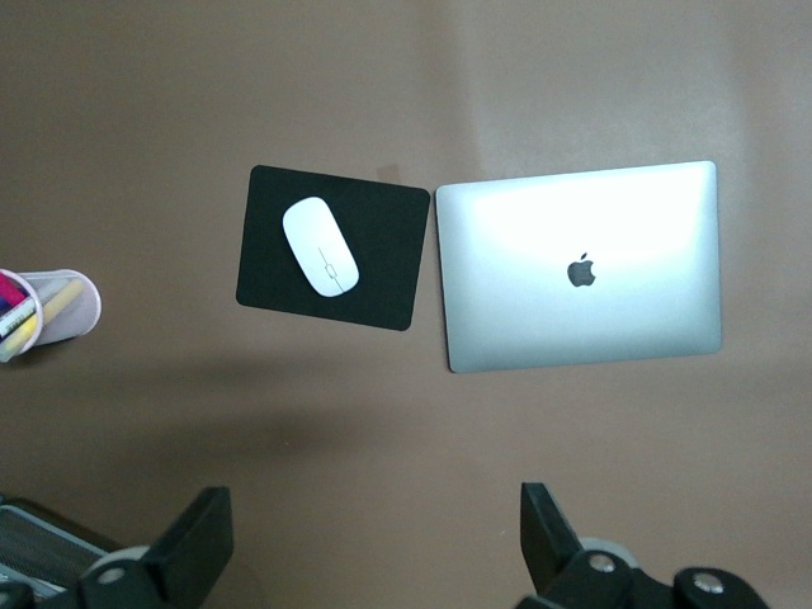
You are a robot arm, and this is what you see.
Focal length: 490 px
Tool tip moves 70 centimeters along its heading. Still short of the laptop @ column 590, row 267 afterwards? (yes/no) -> No
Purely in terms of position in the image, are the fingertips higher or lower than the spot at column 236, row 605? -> Higher
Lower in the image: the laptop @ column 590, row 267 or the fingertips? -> The fingertips
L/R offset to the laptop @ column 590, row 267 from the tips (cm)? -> right: 20.9
